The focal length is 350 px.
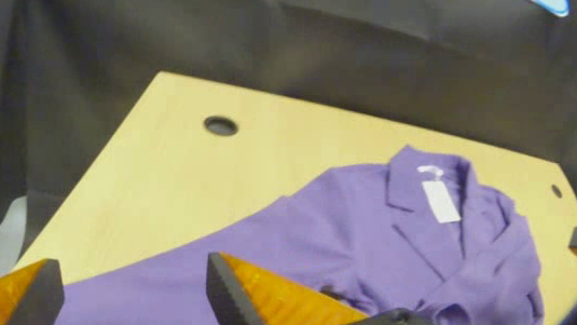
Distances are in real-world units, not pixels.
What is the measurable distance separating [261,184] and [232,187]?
4.5 centimetres

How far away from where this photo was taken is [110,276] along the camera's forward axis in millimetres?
284

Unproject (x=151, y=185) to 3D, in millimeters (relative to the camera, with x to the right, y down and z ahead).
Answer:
(-171, 35, 411)

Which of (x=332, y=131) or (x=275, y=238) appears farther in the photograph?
(x=332, y=131)

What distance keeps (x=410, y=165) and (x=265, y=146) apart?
27.3 cm

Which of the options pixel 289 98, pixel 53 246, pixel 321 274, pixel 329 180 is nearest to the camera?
pixel 53 246

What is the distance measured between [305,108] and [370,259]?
0.390 meters

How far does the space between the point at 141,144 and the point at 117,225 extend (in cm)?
17.3

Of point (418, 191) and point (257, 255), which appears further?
point (418, 191)

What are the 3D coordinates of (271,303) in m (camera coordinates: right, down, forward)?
(-0.001, 0.057, 0.116)

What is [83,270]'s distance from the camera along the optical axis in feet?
0.920

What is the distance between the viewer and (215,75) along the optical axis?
698 mm

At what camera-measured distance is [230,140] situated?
1.791 feet

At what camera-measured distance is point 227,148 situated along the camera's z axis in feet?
1.736

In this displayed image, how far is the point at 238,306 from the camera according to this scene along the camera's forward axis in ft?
0.371

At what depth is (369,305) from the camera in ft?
1.178

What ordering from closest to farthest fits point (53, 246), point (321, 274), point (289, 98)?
point (53, 246) → point (321, 274) → point (289, 98)

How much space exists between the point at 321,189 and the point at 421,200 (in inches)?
7.13

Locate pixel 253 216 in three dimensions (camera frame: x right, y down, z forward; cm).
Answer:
(-4.0, 7.5, 42.6)

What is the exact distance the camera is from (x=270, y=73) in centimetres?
69.0

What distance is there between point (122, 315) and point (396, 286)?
0.302m

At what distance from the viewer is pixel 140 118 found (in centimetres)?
51.6

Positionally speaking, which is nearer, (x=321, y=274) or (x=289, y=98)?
(x=321, y=274)
